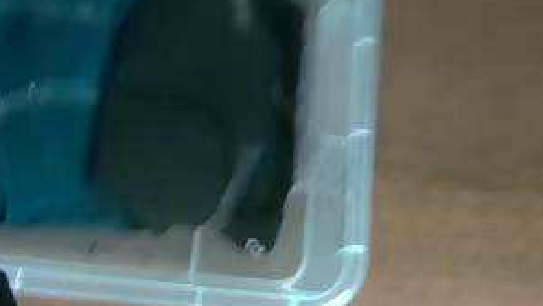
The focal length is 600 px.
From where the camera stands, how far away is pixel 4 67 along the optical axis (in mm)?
359

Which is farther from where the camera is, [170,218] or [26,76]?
[26,76]

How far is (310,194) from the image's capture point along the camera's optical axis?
0.423m

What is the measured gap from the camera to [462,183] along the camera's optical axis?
43.4 centimetres

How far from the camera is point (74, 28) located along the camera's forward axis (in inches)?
14.79

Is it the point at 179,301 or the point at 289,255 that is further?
the point at 289,255

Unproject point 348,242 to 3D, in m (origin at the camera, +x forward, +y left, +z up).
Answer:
(0.282, -0.036, -0.041)

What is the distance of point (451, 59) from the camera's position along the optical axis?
45.8cm

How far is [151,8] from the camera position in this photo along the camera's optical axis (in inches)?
14.29

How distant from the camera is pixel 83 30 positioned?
1.237 ft

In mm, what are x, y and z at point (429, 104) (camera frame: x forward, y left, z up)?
(449, -121, 38)

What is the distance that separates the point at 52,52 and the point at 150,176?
0.109m

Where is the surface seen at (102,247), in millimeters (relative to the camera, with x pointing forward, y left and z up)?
(409, 111, -61)

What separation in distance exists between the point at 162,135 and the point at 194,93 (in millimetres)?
30

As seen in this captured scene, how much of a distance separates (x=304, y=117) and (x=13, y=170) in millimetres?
174

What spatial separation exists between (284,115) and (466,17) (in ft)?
0.649

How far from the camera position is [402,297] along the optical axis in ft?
1.352

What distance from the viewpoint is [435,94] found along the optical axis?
0.451m

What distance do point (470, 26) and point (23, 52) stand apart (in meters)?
0.330

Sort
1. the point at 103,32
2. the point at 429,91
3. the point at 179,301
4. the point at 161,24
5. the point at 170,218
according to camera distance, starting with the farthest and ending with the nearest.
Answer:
the point at 429,91
the point at 103,32
the point at 161,24
the point at 170,218
the point at 179,301

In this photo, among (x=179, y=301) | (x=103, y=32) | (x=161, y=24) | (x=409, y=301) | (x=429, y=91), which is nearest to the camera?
(x=179, y=301)

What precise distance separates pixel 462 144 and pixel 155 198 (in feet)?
0.775

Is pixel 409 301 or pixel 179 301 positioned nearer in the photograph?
pixel 179 301
